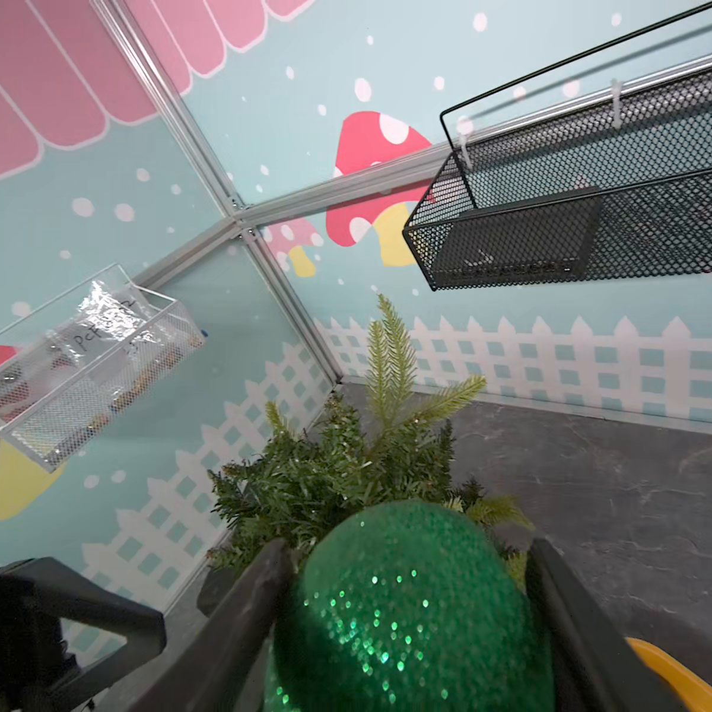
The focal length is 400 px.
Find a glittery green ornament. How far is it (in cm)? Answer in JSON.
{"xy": [407, 626], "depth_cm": 6.6}
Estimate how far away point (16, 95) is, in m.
0.569
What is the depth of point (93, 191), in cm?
64.4
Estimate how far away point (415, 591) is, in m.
0.069
